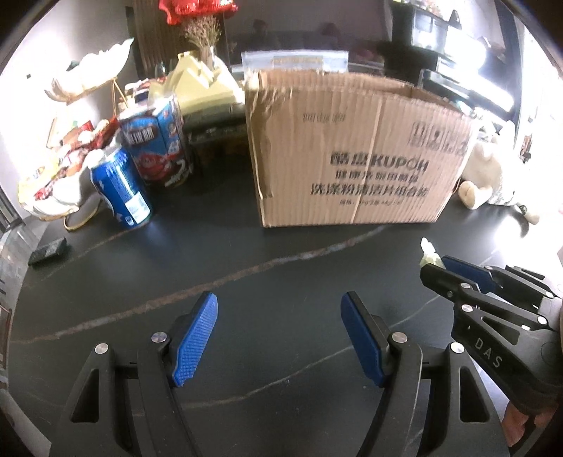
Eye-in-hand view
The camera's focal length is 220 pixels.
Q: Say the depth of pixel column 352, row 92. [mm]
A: 124 millimeters, roughly.
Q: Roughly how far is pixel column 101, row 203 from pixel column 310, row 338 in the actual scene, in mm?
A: Best guess: 420 millimeters.
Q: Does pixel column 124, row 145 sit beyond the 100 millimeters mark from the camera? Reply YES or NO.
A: YES.
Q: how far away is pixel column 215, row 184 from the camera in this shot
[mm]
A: It's 303 millimeters away.
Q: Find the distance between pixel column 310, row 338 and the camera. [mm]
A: I'd say 171 millimeters.
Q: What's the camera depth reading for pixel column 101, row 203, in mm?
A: It's about 306 millimeters away.
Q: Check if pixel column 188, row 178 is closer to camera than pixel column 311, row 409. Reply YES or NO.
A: NO.
